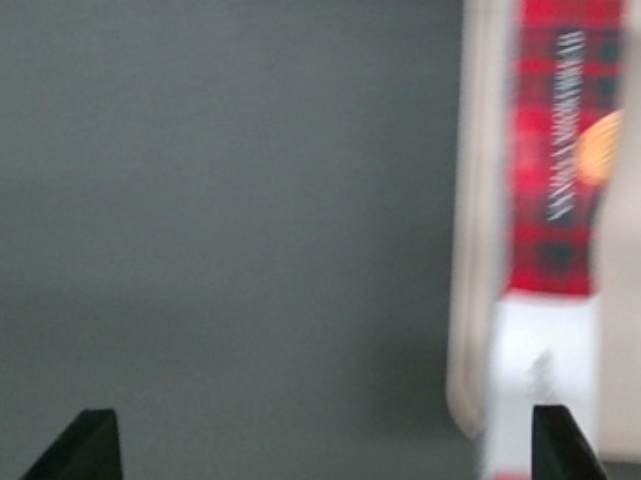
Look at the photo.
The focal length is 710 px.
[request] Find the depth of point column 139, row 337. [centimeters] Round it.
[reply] 41 centimeters
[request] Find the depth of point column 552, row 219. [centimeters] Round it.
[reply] 26 centimeters
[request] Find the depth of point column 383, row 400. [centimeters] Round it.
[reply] 39 centimeters
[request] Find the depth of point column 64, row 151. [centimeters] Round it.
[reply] 40 centimeters
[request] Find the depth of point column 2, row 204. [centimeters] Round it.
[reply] 41 centimeters
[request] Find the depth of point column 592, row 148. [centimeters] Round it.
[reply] 25 centimeters
